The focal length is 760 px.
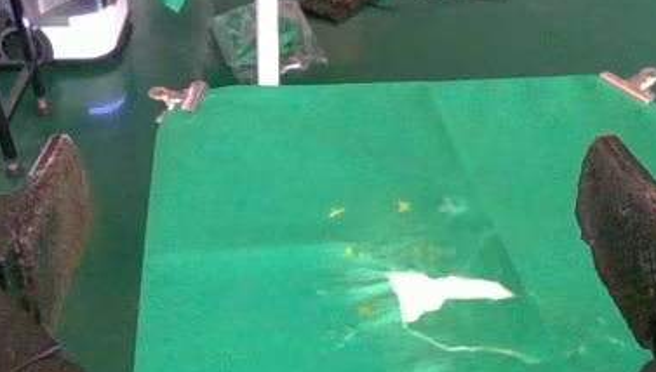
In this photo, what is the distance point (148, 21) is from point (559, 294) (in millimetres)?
1711

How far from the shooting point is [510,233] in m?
0.714

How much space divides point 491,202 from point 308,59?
1340 mm

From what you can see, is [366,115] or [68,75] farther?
[68,75]

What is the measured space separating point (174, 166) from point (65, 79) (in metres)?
1.252

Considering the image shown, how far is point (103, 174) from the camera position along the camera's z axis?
1603mm

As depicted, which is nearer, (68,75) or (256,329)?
(256,329)

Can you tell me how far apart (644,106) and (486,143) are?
21.1 cm

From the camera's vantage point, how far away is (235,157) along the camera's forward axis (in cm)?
77.9

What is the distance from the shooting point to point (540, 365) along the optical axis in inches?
23.81

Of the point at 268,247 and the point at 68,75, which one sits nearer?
the point at 268,247

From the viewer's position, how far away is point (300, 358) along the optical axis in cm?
59.6

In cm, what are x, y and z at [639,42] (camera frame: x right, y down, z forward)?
(87.3, -40.7, 215.8)

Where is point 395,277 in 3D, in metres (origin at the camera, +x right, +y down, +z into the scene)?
(0.057, 0.077, 0.666)

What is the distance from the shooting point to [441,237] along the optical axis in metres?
0.707

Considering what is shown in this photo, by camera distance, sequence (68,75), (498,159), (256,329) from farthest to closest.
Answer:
(68,75), (498,159), (256,329)

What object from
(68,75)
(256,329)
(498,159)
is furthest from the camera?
(68,75)

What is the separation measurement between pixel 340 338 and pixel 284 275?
0.078 m

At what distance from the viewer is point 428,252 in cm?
69.0

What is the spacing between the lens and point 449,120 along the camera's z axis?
2.768 feet

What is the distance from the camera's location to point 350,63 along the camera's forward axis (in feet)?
6.676

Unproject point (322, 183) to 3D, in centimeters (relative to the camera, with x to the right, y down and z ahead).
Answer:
(-0.7, -0.4, 75.4)

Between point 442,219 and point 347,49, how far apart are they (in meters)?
1.426
